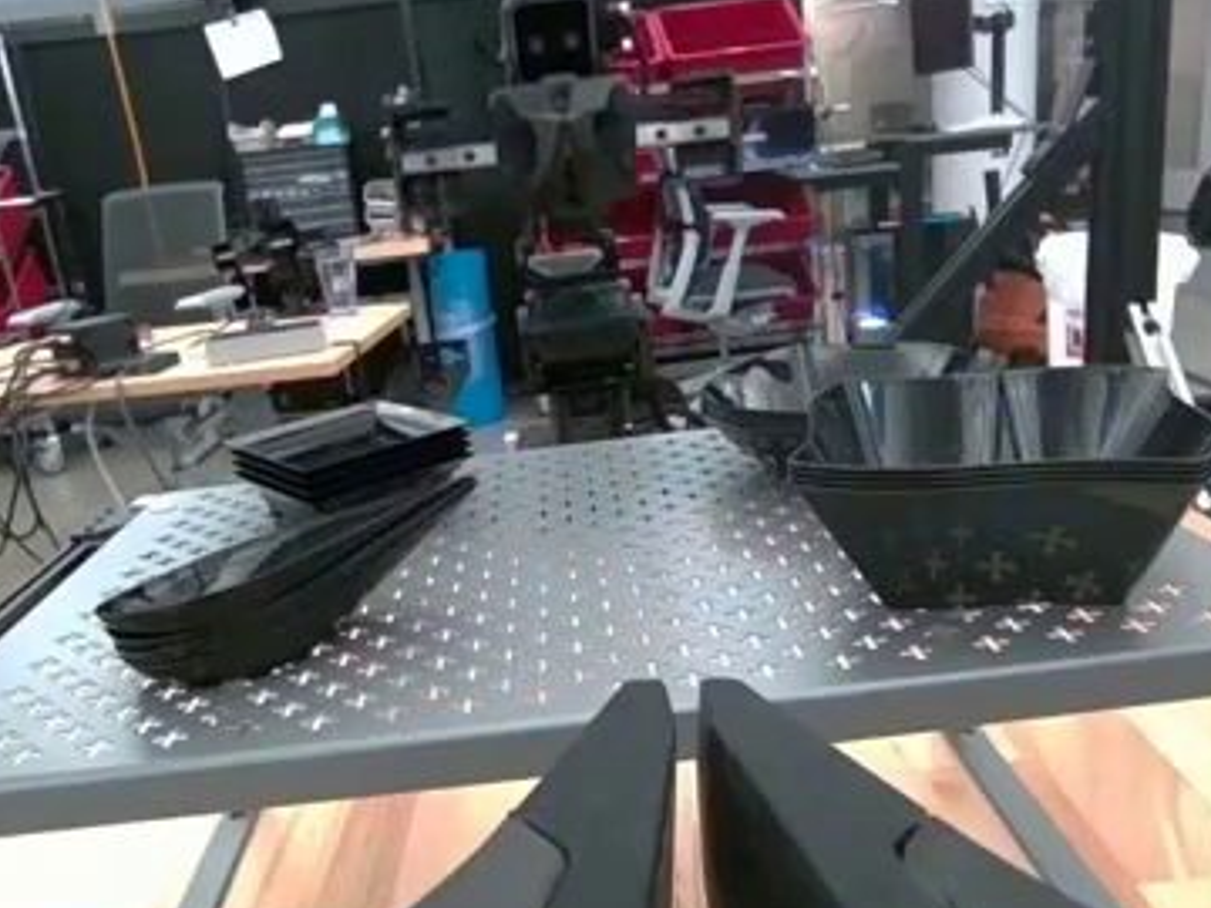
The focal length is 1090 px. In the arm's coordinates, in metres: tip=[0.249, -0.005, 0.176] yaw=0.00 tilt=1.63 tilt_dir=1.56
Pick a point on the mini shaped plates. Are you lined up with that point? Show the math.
Mini shaped plates: pixel (1007, 469)
Going straight down, the gripper lands: below the image
Gap right in the image ≈ 0.075 m
Gap up in the image ≈ 0.120 m
Image right, in the arm's axes = (cos(yaw), sin(yaw)) = (cos(0.00), sin(0.00)) = (1.000, 0.000)
Image up, in the arm's axes = (-sin(yaw), cos(yaw)) = (0.000, 1.000)
Move = gap right × image right + gap up × image up = 0.075 × (1.000, 0.000) + 0.120 × (0.000, 1.000) = (0.075, 0.120) m
Goal = tip + move = (0.249, -0.005) + (0.075, 0.120) = (0.324, 0.115) m
Distance to move = √(0.075² + 0.120²) = 0.142 m
Lined up (within 0.02 m)? 0.142 ≥ 0.02, so no
